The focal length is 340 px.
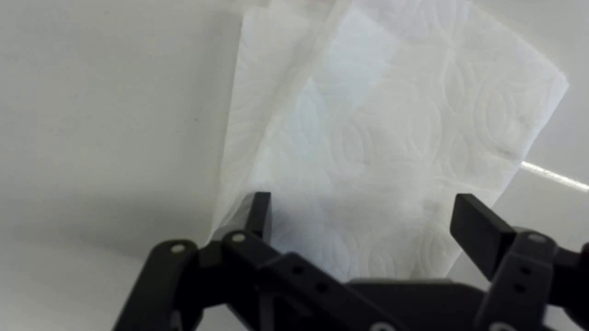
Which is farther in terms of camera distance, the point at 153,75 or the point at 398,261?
the point at 398,261

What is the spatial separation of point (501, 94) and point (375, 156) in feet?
0.243

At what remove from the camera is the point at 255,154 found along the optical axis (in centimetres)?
18.1

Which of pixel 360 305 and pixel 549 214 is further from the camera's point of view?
pixel 549 214

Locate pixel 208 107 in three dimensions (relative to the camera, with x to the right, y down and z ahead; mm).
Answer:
(-46, -31, 176)

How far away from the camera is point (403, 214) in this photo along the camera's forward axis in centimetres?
19.4

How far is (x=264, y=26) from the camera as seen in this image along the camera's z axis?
0.539 feet

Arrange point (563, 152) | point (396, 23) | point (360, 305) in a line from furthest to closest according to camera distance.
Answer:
1. point (563, 152)
2. point (396, 23)
3. point (360, 305)

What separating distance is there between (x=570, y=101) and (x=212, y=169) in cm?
19.9

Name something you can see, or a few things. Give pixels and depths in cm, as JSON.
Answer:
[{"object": "napkin", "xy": [382, 124], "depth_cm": 17.9}]

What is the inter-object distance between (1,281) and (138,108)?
145 millimetres

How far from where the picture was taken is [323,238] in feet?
0.631

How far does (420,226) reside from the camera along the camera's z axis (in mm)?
197

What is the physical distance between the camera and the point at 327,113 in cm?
17.7

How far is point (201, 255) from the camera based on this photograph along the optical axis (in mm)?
113

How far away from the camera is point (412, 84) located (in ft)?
0.576

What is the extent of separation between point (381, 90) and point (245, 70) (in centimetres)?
7.1

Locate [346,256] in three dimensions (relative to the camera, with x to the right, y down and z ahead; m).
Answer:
(0.029, 0.052, 0.195)
